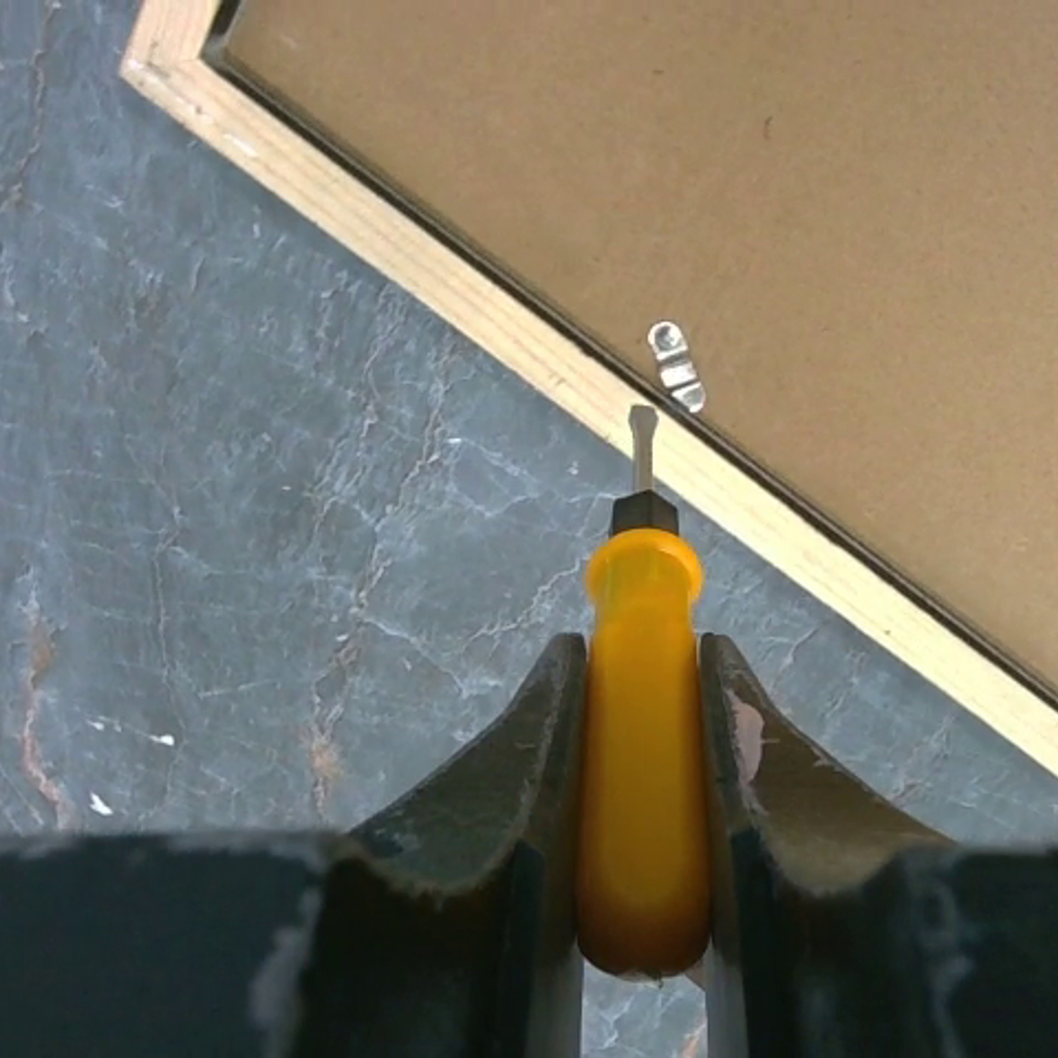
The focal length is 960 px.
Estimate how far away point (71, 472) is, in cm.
28.2
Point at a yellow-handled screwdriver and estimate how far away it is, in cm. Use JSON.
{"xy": [646, 783], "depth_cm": 10.7}
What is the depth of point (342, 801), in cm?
32.8
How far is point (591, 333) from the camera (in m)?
0.236
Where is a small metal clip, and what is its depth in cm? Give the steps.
Position in the image: (666, 336)
Edge pixels: (660, 322), (692, 413)
Size in pixels = √((692 - 660)² + (413 - 322)²) = 96 px
Real size ≈ 2.4 cm
Distance from the camera = focal length · real size / size in pixels = 960 · 2.4 / 96 = 24.0 cm
